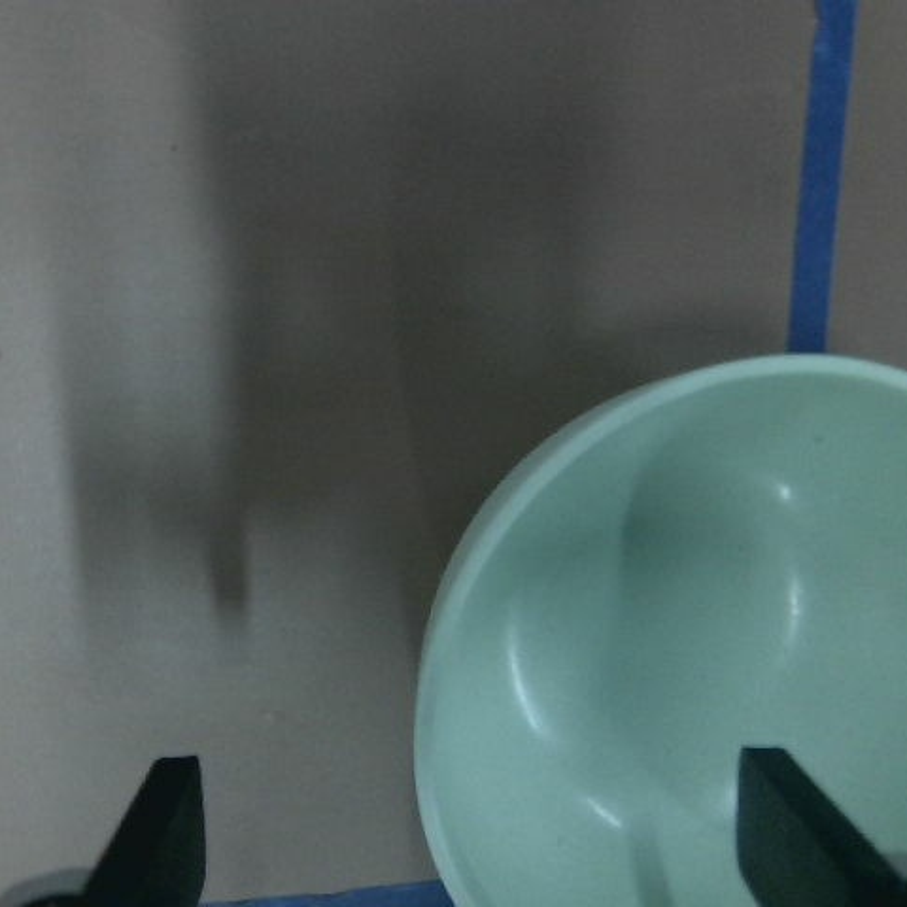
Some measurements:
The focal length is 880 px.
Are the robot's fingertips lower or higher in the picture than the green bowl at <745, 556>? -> lower
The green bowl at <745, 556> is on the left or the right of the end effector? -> right
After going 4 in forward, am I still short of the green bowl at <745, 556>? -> no
